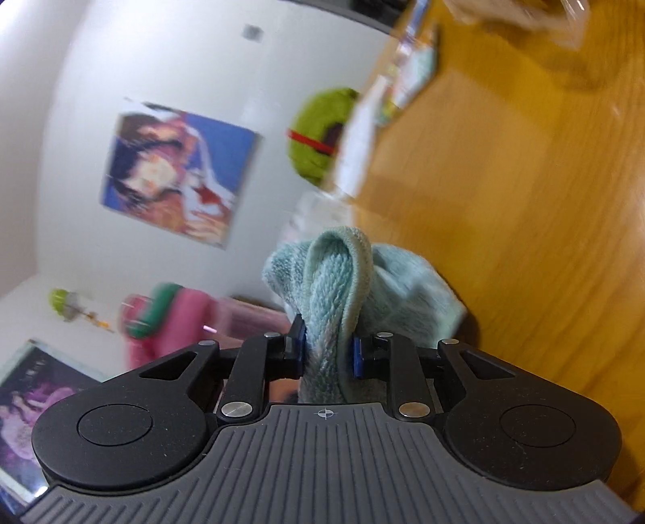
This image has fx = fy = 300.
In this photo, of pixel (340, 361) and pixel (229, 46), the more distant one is pixel (229, 46).
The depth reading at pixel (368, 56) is 1.38 m.
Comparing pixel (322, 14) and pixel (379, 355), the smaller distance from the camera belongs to pixel (379, 355).
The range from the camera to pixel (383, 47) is 1.37 m.
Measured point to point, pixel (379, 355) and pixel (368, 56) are 1.72 m apart.
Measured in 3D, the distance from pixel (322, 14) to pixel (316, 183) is 1.00 m.
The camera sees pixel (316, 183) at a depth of 1.49 m.
